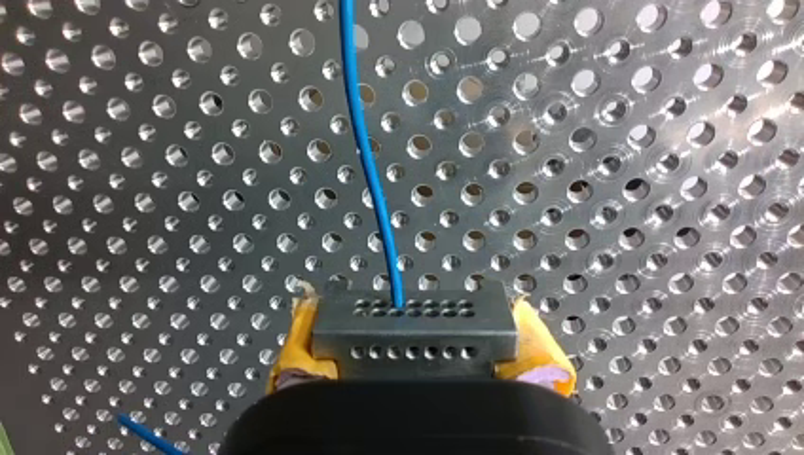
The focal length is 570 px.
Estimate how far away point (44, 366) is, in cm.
29.7
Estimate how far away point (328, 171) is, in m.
0.229
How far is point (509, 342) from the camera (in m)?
0.113
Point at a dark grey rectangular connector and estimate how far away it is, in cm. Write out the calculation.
Pixel: (438, 338)
Opposite edges: (313, 330), (514, 330)
Apparent size = 514 − 313 = 201 px
Physical size ≈ 4.0 cm
Depth = focal length × physical size ÷ apparent size = 570 × 4.0 ÷ 201 = 11.3 cm
